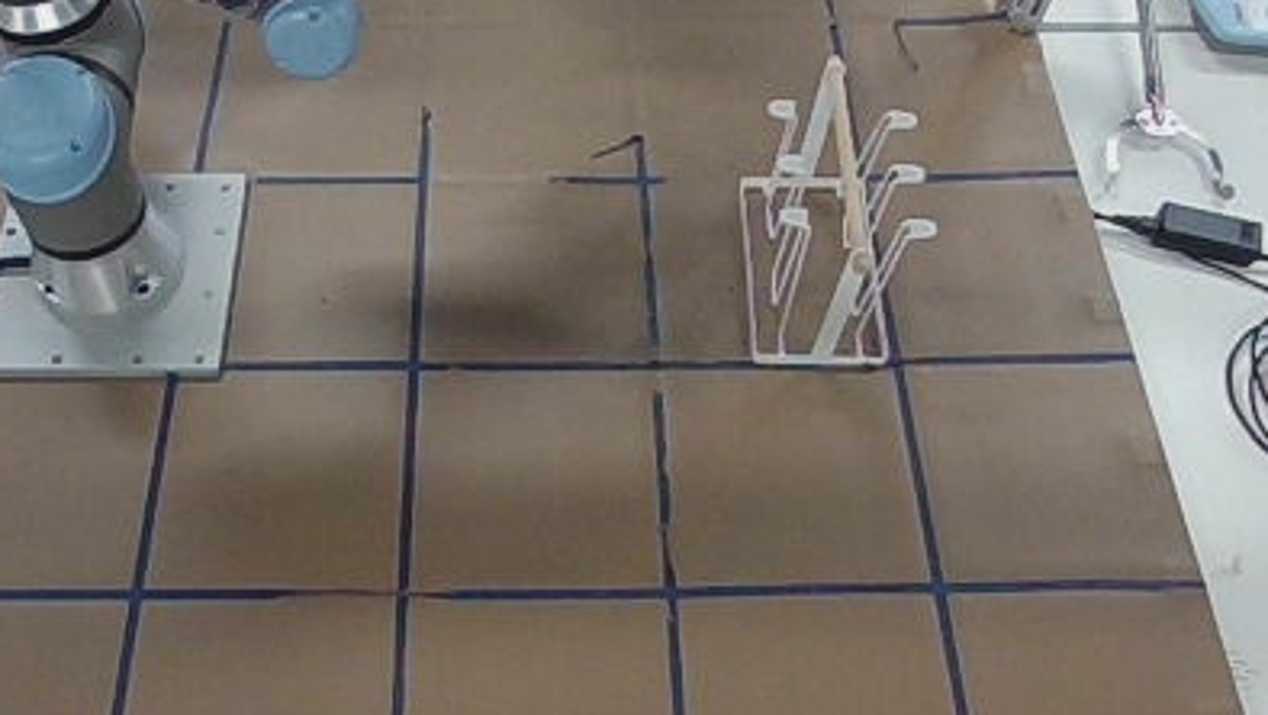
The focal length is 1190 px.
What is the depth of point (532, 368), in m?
1.175
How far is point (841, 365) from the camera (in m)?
1.169
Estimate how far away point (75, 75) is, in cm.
103.8
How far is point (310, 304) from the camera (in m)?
1.218
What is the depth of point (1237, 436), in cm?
121.5
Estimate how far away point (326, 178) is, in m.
1.298
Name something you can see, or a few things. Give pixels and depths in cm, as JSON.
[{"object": "white wire cup rack", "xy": [835, 288], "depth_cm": 107.3}, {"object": "black power adapter", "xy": [1176, 220], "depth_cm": 133.3}]
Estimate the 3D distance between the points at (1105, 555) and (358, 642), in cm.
67.0
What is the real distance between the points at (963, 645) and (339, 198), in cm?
77.0
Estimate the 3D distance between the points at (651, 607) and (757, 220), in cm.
45.1
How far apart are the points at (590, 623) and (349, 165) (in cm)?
58.3
